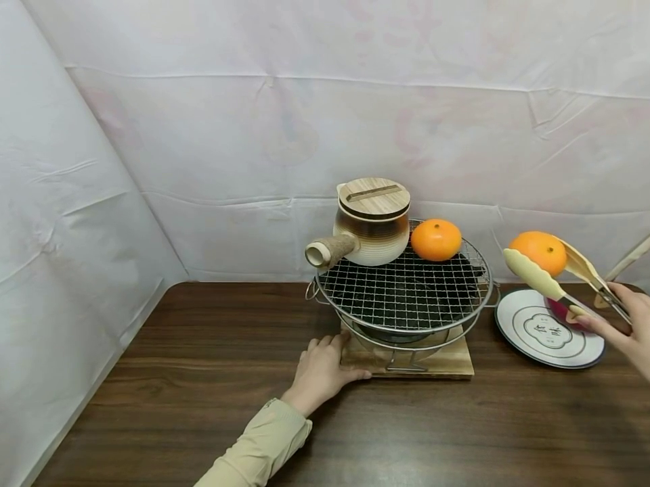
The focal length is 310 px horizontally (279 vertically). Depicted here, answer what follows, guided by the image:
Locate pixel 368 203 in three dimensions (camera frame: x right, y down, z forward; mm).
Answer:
(57, -59, 412)

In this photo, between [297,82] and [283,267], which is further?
[283,267]

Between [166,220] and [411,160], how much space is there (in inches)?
17.52

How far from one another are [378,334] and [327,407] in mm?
141

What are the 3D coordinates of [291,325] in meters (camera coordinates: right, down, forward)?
(-0.063, 0.173, 0.614)

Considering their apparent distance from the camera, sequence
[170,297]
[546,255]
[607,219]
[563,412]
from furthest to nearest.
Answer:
[170,297] → [607,219] → [563,412] → [546,255]

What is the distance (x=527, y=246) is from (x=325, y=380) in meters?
0.33

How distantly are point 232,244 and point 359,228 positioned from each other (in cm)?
29.3

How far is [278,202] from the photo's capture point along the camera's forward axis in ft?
1.77

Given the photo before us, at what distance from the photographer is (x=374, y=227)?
0.45 meters

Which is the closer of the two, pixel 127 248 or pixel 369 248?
pixel 369 248

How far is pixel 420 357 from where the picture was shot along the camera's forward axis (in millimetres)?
492

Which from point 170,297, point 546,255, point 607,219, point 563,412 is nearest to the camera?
point 546,255

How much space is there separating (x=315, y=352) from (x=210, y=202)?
1.055ft

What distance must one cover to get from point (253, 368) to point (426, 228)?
386 mm

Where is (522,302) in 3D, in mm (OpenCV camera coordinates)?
(381, 126, 573)

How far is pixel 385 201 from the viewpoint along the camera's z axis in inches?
16.28

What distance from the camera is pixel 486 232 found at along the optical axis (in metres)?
0.54

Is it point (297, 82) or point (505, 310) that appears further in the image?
point (505, 310)

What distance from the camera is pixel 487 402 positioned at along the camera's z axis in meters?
0.45

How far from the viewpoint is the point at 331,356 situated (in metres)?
0.46

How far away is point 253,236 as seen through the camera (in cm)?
60.0

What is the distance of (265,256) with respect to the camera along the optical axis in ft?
2.11
